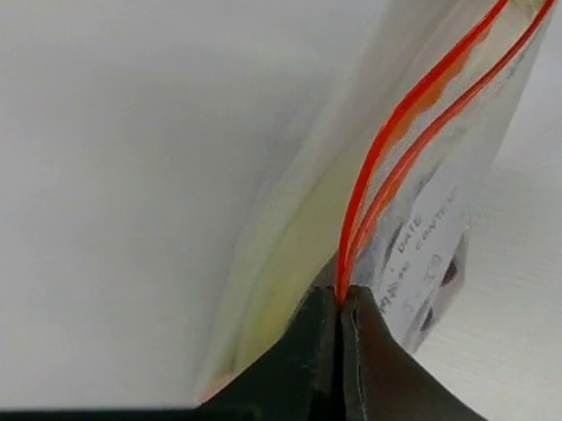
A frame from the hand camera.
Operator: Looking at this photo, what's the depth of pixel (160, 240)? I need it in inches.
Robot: 14.6 inches
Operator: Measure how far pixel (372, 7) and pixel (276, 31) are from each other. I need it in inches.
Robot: 2.3 inches
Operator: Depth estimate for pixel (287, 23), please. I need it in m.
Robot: 0.376 meters
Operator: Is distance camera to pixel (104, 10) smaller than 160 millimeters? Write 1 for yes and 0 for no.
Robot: 0
